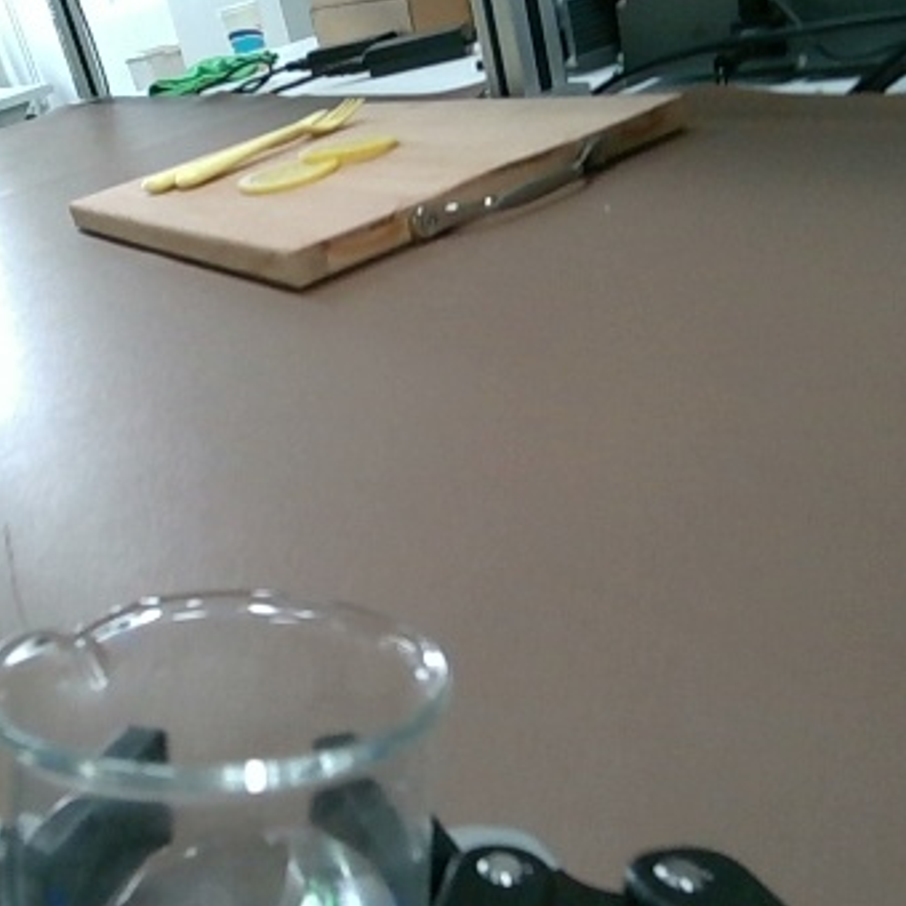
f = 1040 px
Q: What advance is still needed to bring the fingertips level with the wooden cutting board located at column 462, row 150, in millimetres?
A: roughly 394 millimeters
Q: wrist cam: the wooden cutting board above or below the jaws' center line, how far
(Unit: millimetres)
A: 146 millimeters up
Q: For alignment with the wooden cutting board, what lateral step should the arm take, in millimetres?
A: 89 millimeters to the right
